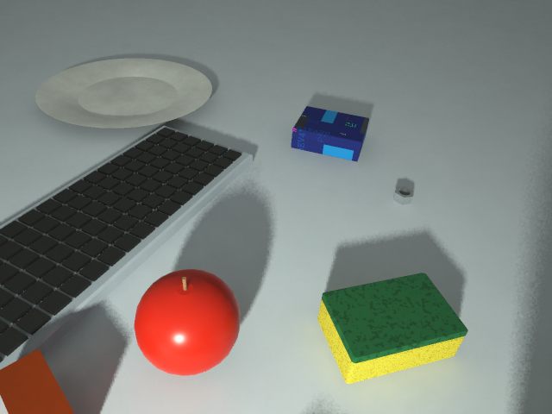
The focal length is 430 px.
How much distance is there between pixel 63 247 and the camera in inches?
14.36

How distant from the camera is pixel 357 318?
306mm

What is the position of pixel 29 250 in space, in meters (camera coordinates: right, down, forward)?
(-0.205, 0.036, 0.359)

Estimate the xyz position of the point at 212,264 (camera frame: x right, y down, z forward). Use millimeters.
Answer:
(-56, 51, 383)

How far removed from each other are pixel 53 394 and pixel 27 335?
0.227 ft

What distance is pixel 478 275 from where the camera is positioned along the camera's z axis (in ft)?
1.285

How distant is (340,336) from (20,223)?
29.5cm

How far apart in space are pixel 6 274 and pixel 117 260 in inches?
3.25

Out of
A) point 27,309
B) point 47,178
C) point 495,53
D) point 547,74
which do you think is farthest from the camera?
point 495,53

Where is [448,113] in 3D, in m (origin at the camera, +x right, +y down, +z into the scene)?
(0.263, -0.142, 0.657)

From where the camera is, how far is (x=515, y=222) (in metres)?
0.457

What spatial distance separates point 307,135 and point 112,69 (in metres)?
0.360

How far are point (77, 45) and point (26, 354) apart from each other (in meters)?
0.665

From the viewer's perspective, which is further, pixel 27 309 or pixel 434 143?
pixel 434 143

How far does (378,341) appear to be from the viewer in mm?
292

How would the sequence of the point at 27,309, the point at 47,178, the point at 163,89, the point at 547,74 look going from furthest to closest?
the point at 547,74 → the point at 163,89 → the point at 47,178 → the point at 27,309

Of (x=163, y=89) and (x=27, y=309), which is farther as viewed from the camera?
(x=163, y=89)

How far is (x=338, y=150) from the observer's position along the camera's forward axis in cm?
53.0

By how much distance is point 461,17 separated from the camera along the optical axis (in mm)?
1114

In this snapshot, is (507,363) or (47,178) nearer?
(507,363)

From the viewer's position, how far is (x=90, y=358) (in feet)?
1.000

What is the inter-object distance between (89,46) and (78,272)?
0.591m

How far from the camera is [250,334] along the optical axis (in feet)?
1.078
